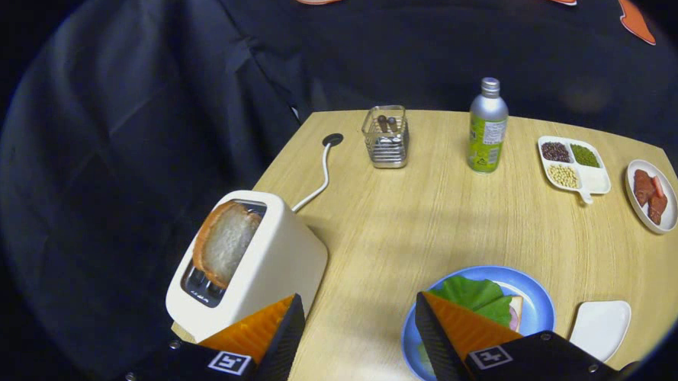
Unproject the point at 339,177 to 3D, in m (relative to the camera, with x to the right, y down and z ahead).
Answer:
(0.000, -0.031, 0.535)

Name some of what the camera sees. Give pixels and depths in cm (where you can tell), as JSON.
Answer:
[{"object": "blue plate", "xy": [537, 305], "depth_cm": 21.8}, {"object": "metal bottle", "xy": [487, 127], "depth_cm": 33.3}, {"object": "wire cutlery holder", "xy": [386, 136]}, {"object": "wooden table", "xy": [396, 232], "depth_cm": 39.8}, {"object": "white tray", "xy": [600, 328]}, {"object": "cream toaster", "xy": [255, 270], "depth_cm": 24.0}]

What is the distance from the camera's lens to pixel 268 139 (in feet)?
3.286

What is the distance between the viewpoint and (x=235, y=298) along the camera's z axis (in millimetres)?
217

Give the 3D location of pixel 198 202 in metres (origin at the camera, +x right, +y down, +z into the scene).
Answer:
(-0.511, 0.045, 0.809)

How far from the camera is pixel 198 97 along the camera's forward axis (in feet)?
2.448

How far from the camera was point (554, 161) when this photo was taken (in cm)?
34.6

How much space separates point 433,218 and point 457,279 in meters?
0.137

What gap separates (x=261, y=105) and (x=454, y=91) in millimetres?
706

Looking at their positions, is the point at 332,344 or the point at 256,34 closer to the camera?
the point at 332,344

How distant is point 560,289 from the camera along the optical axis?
0.226 metres

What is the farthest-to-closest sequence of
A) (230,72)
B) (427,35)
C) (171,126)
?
(230,72), (171,126), (427,35)

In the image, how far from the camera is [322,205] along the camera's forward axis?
1.616 feet

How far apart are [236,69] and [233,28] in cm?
19.9

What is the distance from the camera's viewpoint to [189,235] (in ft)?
2.534

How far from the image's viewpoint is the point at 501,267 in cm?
26.9

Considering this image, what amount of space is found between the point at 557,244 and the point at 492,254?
0.120 meters

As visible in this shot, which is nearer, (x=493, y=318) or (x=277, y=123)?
(x=493, y=318)
